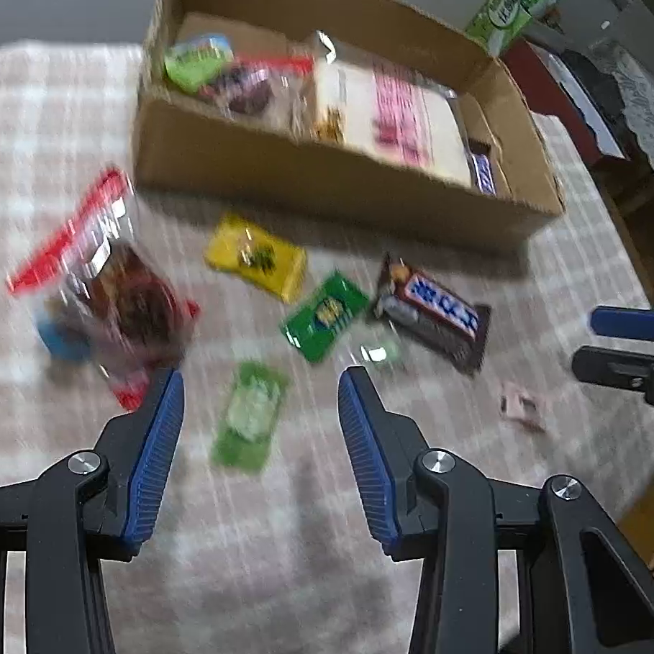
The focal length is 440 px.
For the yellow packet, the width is 26 mm.
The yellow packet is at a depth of 210 mm.
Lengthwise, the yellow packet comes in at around 49 mm.
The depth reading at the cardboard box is 193 mm.
